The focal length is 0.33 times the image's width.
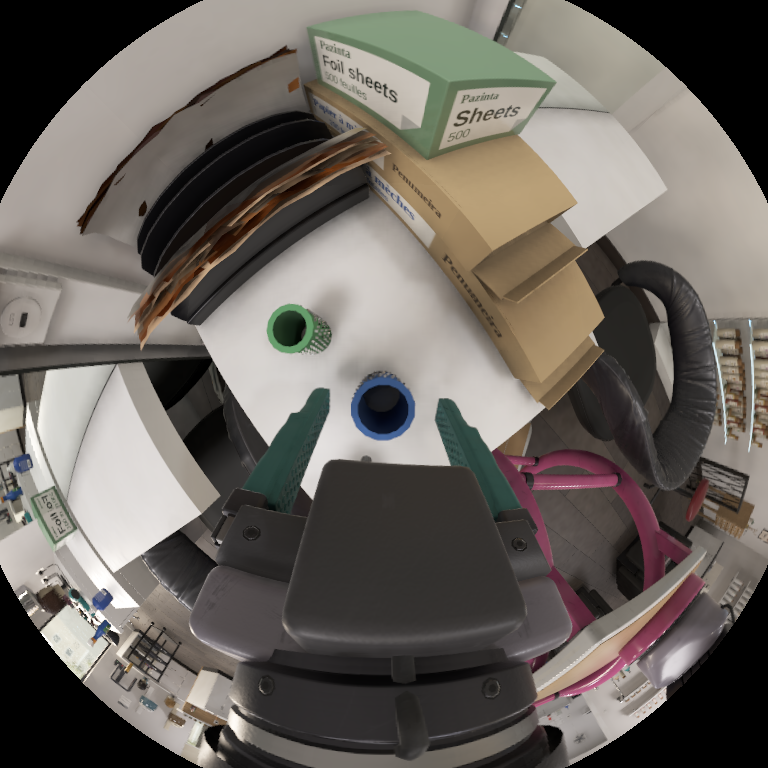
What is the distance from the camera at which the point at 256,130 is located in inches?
4.27

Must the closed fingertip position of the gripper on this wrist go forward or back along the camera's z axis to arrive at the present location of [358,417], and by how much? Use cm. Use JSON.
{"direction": "back", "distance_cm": 2.0}

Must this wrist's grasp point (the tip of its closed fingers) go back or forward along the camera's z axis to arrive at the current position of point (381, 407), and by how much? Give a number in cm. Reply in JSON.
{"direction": "forward", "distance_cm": 4.2}

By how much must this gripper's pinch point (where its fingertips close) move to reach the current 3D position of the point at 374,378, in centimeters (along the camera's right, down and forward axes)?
(-0.5, -1.7, -2.0)

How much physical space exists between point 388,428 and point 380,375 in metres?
0.035

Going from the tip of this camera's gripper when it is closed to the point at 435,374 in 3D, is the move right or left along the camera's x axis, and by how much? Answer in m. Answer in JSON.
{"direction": "right", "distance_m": 0.043}

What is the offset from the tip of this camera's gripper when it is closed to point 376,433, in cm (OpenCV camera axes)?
(-0.4, 1.6, -1.9)

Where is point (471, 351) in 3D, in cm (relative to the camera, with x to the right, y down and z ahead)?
(7.4, -2.8, 20.7)

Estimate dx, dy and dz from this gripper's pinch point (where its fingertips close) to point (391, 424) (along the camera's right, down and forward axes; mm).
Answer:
(5, 13, -2)

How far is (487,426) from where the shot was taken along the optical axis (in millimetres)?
215

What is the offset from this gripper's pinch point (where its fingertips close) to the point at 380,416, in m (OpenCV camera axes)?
(-0.002, 0.011, 0.026)

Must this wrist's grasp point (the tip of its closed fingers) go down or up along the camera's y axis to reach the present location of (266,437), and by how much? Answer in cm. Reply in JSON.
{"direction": "down", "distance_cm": 3.5}

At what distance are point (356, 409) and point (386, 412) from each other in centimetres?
6.1

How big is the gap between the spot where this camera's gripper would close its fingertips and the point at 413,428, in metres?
0.057

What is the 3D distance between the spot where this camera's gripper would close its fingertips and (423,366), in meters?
0.058

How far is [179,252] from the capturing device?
10.4cm

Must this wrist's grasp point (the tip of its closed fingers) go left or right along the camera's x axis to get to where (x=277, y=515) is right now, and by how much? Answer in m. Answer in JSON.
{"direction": "left", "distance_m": 0.027}

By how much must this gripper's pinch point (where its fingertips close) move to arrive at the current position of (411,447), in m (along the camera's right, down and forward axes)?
(0.024, 0.041, 0.047)

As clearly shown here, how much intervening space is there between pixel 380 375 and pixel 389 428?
3.5cm

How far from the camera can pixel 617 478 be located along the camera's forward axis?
14.14 inches
